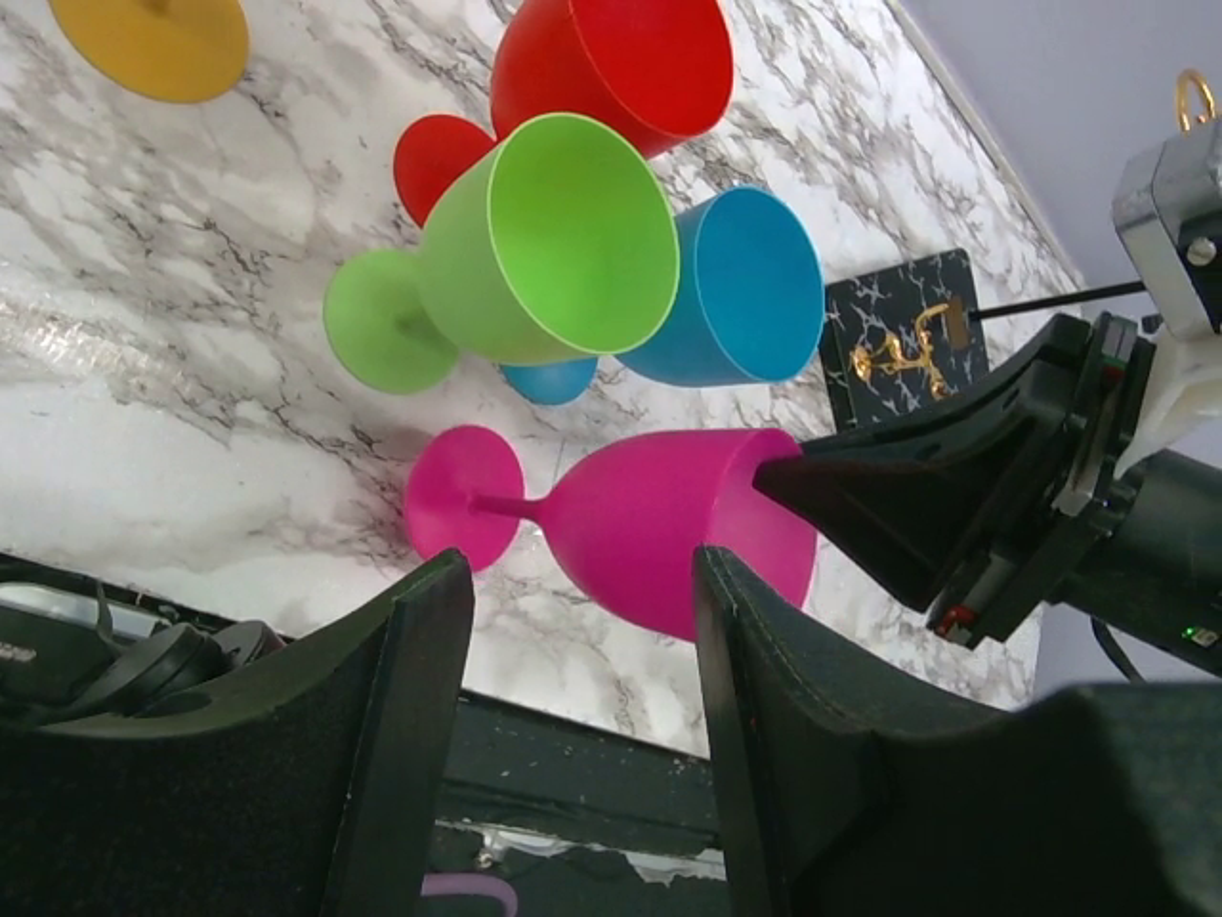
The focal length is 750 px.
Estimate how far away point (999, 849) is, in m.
0.040
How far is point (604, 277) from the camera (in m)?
0.308
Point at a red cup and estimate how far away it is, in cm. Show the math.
Position in the image: (638, 65)
Edge pixels: (491, 79), (732, 79)
Span in the image = 732 - 491 = 241 px
Physical span ≈ 9.9 cm
Distance from the camera = focal length × physical span / span in the image = 750 × 9.9 / 241 = 30.8 cm
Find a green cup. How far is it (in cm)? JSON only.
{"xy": [545, 262], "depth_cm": 32.1}
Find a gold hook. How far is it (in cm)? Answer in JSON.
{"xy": [1190, 81], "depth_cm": 38.1}
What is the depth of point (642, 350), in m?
0.335
